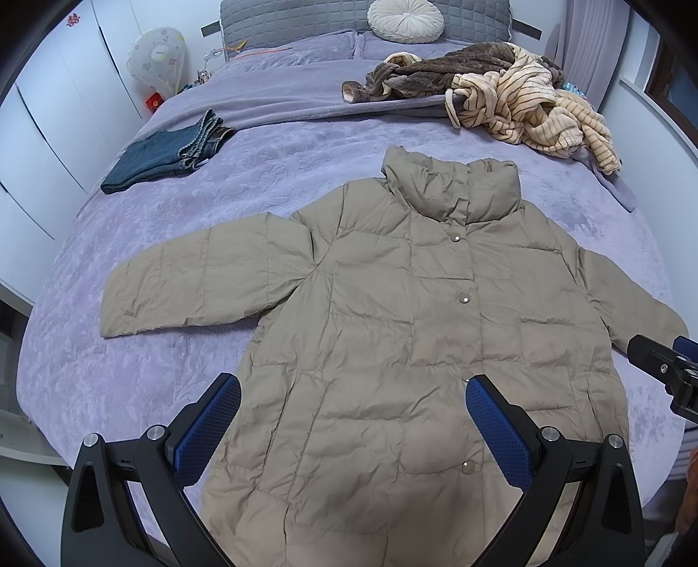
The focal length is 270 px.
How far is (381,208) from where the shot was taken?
0.38 m

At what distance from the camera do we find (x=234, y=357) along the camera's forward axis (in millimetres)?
331

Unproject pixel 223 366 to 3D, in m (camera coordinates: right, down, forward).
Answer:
(-0.170, 0.093, 0.326)

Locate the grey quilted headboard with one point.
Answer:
[284, 17]

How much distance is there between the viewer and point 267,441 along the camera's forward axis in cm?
25.9

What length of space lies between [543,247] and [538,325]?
13.8 cm

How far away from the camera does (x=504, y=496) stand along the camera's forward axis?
18.9 cm

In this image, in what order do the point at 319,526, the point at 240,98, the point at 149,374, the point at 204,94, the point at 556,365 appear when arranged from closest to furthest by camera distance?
the point at 319,526 < the point at 556,365 < the point at 149,374 < the point at 240,98 < the point at 204,94

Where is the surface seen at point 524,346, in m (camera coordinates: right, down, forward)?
(0.218, 0.061, 0.282)

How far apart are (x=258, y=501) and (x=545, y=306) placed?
43.8 centimetres

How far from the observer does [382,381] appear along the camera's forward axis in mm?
279

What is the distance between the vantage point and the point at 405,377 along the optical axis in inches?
10.96

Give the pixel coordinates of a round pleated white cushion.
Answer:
(405, 19)

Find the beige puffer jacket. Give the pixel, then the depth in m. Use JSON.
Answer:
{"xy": [418, 314], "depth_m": 0.323}

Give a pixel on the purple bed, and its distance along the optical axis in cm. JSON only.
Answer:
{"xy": [174, 209], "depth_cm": 44.2}

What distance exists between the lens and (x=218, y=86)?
2.399ft

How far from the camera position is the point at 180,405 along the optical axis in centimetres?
29.5

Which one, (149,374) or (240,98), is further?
(240,98)

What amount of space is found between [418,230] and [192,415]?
36.9cm

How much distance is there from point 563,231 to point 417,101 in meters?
0.43

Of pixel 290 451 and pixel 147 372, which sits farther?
pixel 147 372

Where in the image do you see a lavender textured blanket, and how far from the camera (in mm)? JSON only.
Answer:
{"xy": [305, 144], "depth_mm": 514}
